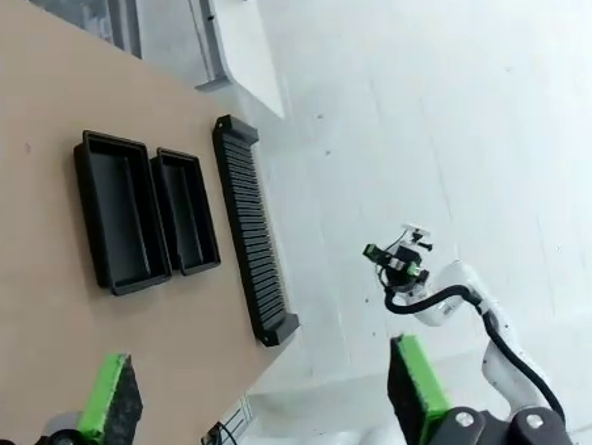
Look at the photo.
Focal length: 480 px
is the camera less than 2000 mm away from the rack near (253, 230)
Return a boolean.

True

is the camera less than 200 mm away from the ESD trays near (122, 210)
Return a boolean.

False

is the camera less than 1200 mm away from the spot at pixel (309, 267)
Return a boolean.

False

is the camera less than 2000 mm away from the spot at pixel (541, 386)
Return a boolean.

True

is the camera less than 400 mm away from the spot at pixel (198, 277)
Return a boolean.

False

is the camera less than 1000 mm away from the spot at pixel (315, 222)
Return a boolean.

False

